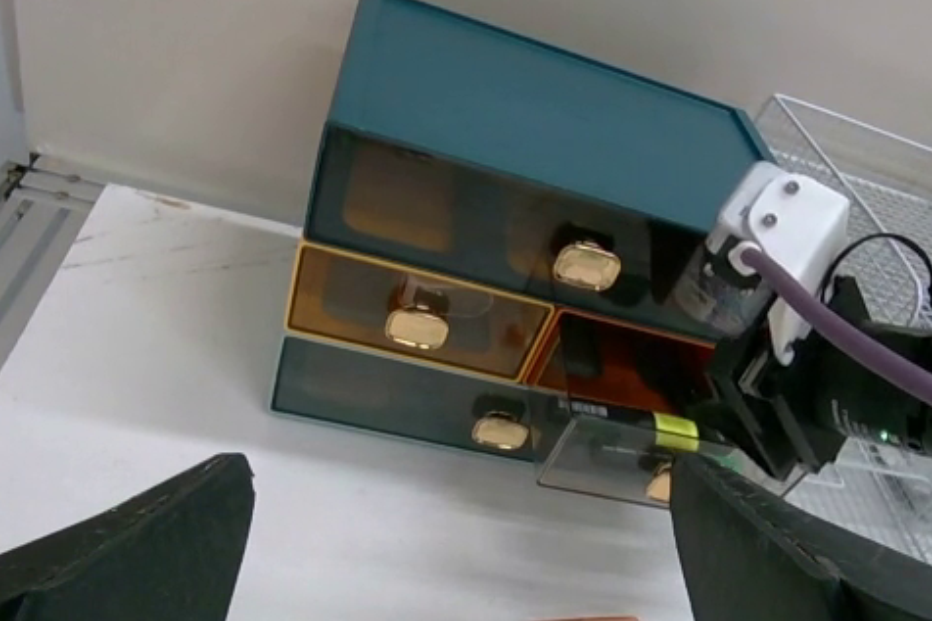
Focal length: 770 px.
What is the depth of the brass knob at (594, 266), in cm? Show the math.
Physical size: about 3.9 cm
Edges: (557, 257), (620, 273)
Size in pixels = sqrt((620 - 557)^2 + (273 - 257)^2) = 65 px
Distance from the camera = focal length * physical size / size in pixels = 770 * 3.9 / 65 = 46.2 cm
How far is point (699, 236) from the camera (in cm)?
46.0
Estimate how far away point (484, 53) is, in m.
0.541
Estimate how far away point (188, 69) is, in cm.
64.7
